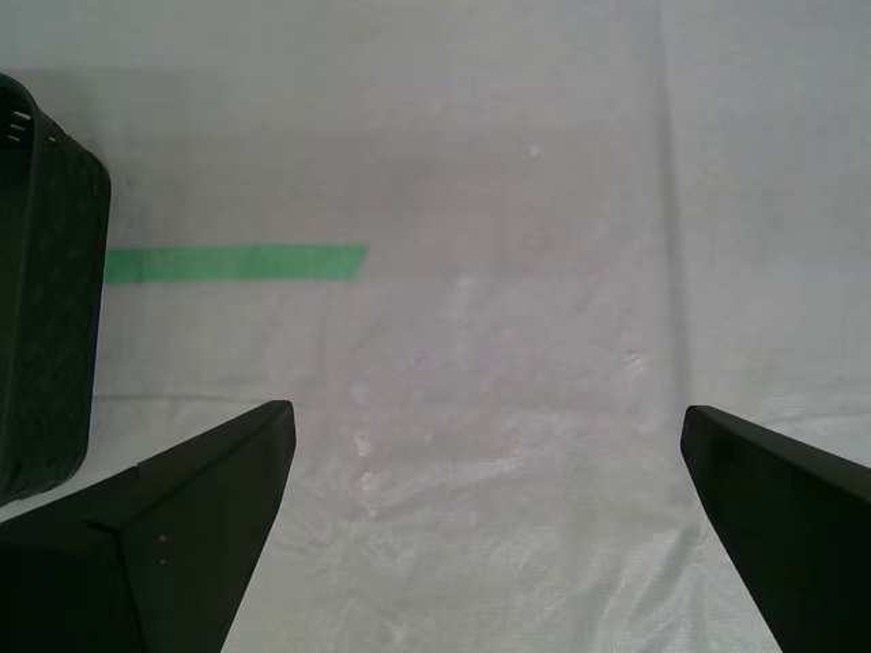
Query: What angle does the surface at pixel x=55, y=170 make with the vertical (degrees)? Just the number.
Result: 3
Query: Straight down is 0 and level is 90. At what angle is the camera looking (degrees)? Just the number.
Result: 7
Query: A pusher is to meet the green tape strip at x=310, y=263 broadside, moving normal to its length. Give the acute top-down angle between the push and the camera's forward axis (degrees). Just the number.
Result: 0
